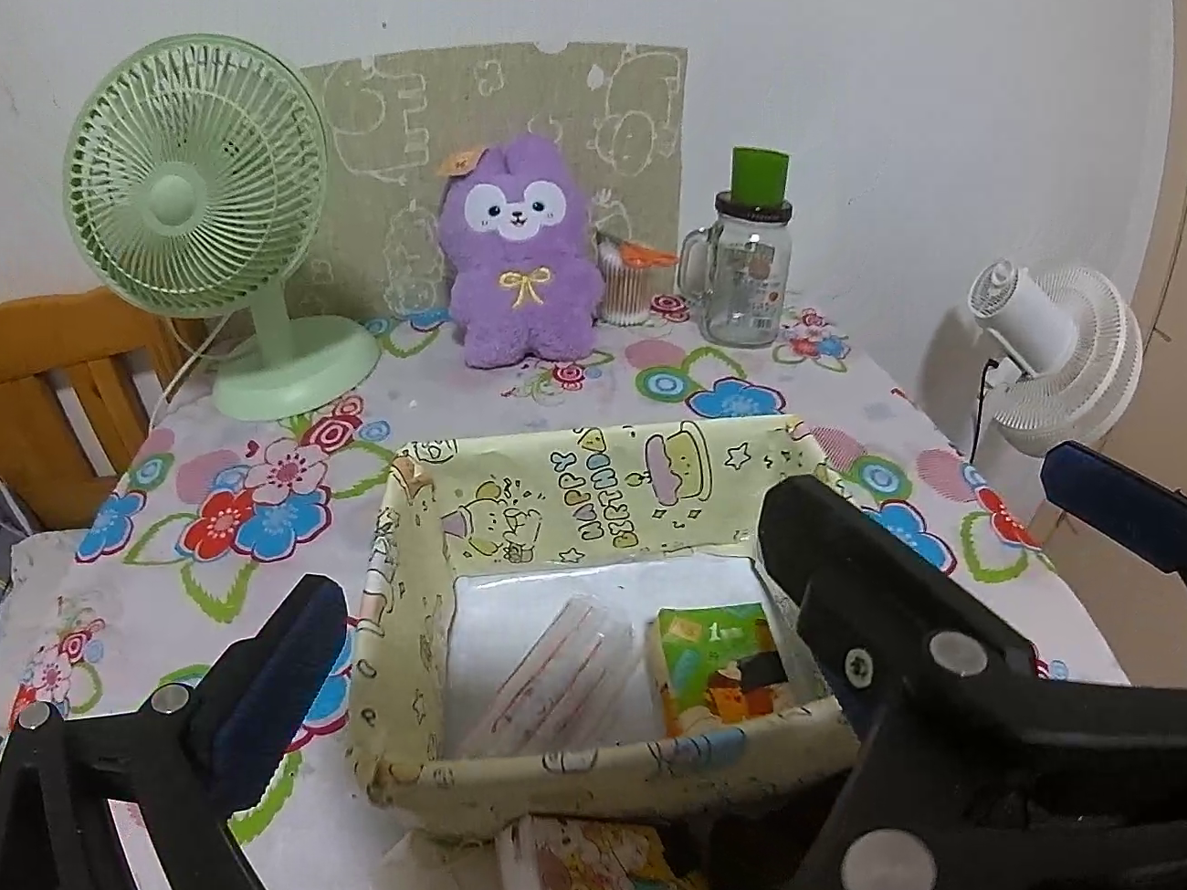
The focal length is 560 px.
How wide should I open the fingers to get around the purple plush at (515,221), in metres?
Around 0.122 m across.
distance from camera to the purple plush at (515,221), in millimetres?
It's about 466 mm away.
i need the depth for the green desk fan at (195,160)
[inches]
Approximately 10.6 in.
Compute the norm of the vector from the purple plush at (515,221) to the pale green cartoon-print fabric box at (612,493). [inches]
Roughly 11.6 in.
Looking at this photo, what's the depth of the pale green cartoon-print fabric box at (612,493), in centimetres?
Roughly 26.8 cm.
